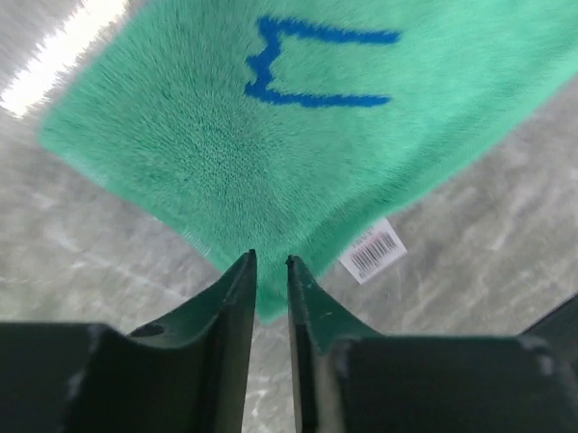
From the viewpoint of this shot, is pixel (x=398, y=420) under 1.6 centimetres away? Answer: No
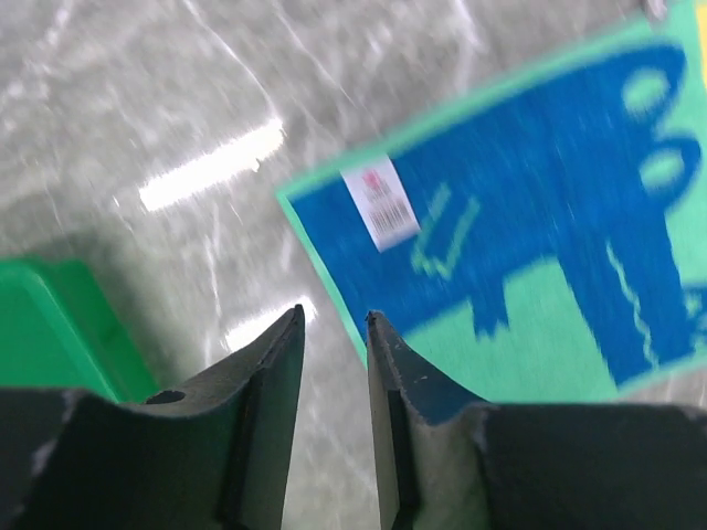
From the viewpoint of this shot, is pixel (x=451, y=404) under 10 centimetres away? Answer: Yes
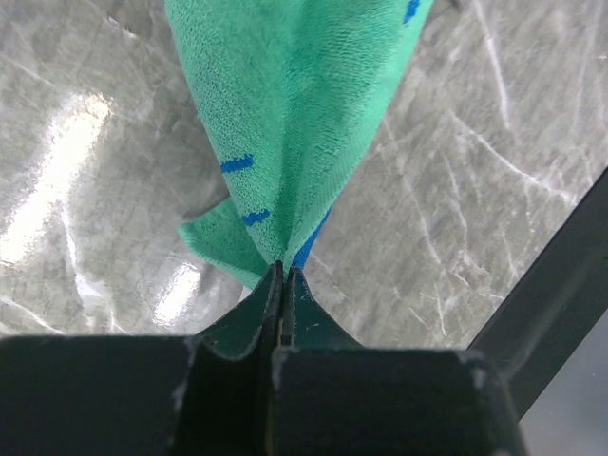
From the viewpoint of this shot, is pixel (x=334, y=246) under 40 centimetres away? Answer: Yes
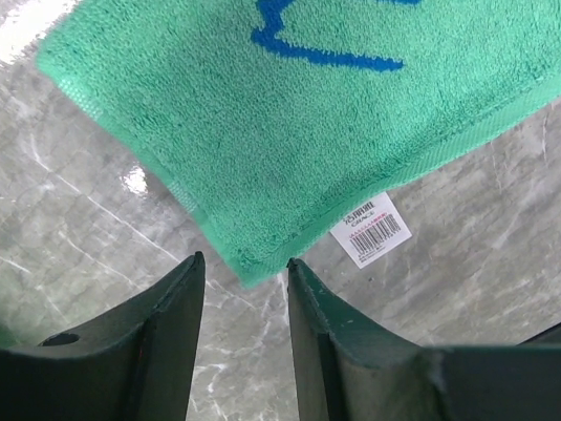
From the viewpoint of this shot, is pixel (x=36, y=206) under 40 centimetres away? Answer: Yes
